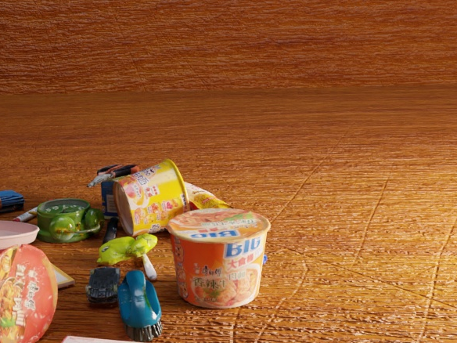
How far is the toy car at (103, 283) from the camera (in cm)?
108.8
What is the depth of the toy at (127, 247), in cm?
121.9
